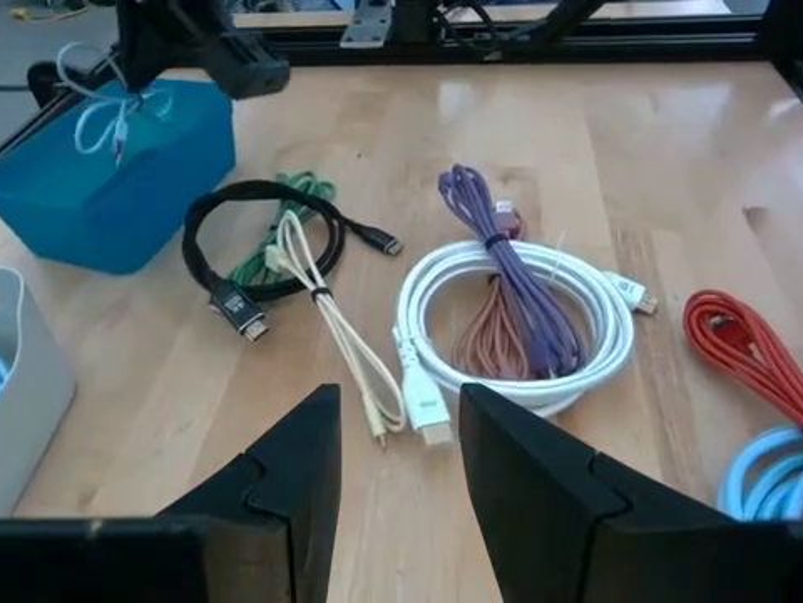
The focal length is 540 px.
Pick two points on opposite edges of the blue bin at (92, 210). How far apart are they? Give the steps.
Actual span ≈ 19.7 cm
Edges: (30, 250), (198, 82)
Apparent span = sqrt((198 - 30)^2 + (250 - 82)^2) = 238 px
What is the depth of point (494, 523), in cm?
8.8
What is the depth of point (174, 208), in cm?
41.5
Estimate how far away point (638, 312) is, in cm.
32.8
